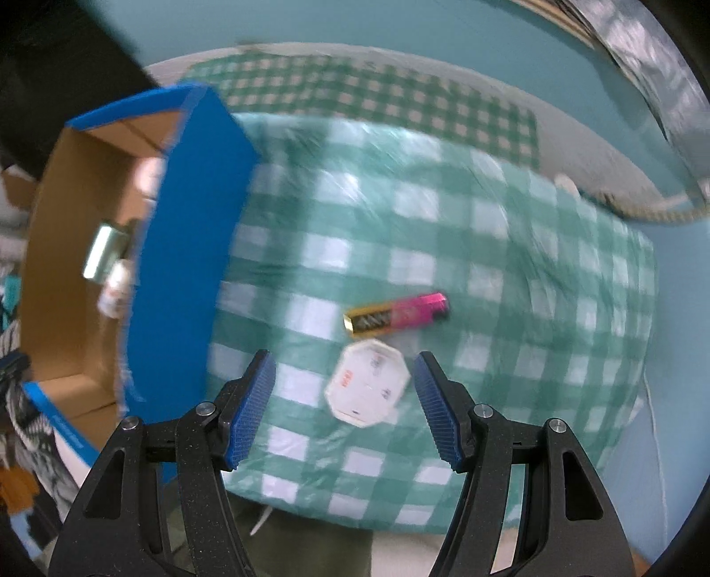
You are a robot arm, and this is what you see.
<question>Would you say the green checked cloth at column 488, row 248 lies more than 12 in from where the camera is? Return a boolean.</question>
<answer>False</answer>
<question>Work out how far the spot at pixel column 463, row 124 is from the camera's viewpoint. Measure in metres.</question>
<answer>Close to 0.558 m.</answer>
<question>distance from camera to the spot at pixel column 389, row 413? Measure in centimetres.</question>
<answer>21.0 cm or so.</answer>
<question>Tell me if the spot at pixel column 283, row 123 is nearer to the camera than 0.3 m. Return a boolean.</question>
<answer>True</answer>
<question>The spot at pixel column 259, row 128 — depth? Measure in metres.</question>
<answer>I'd say 0.230 m.</answer>
